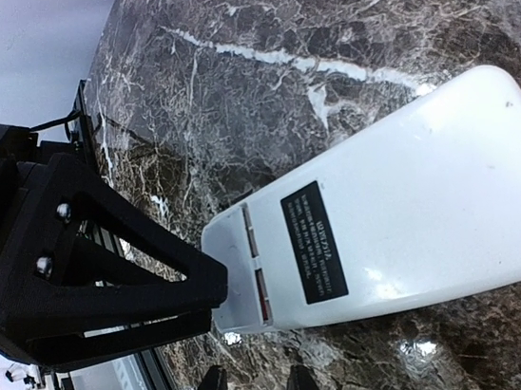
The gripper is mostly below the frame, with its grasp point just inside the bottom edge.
the black printed label @ column 318, row 260 along-axis distance ahead of gripper: 2.2 cm
the black printed label @ column 318, row 260 horizontal side vs hand: right
